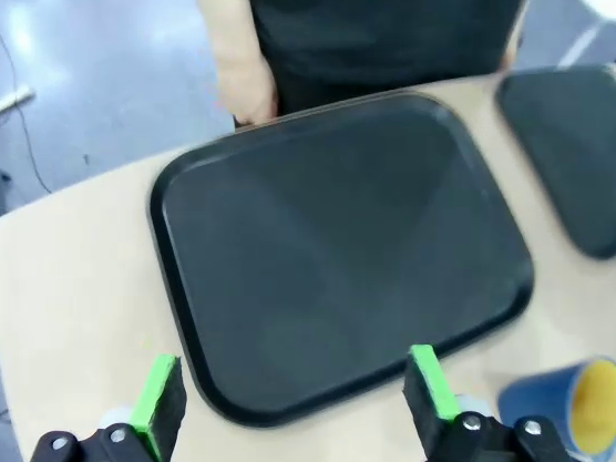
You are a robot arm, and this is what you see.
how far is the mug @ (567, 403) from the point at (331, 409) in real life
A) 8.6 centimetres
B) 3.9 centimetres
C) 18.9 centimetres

C) 18.9 centimetres

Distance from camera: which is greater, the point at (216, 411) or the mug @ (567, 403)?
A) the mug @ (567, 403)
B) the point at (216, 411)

B) the point at (216, 411)

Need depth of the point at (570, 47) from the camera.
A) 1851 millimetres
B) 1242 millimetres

A) 1851 millimetres

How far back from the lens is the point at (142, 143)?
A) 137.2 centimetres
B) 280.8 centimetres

A) 137.2 centimetres

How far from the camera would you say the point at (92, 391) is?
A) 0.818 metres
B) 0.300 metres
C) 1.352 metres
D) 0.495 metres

B) 0.300 metres

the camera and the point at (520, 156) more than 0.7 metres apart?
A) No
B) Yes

A) No

